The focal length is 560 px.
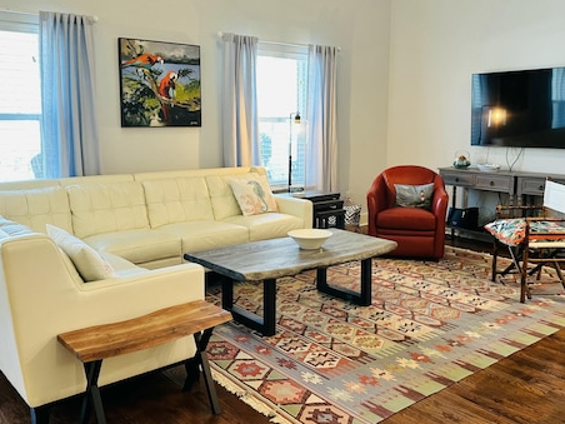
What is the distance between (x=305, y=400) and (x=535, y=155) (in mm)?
4217

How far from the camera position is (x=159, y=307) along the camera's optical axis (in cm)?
268

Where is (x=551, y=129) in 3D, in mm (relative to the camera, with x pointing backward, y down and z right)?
(-5478, -831, 2717)

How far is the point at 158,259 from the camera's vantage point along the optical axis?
13.5 feet

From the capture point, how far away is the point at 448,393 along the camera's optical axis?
280 centimetres

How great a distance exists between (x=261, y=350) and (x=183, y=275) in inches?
33.5

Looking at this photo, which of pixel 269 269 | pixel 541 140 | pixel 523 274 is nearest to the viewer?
pixel 269 269

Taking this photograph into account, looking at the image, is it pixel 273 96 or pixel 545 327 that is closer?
pixel 545 327

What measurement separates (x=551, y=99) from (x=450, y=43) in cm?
146

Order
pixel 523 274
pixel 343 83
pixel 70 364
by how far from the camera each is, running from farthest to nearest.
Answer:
1. pixel 343 83
2. pixel 523 274
3. pixel 70 364

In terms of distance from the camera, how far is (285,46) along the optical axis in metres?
6.05

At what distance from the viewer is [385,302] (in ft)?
13.5

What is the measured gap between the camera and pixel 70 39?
4.53 m

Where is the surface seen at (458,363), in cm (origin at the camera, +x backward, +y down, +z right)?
(-312, 84, 98)

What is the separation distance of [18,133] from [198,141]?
63.3 inches

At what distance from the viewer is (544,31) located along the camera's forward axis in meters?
5.55

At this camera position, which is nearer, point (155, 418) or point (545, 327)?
point (155, 418)

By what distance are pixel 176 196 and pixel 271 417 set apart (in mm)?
2636

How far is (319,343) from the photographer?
3403 mm

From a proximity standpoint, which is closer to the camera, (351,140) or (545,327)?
(545,327)

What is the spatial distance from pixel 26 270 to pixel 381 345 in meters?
2.01

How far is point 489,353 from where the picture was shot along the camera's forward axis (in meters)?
3.25

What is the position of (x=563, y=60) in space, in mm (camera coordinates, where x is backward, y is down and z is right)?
(-5445, -1526, 2834)
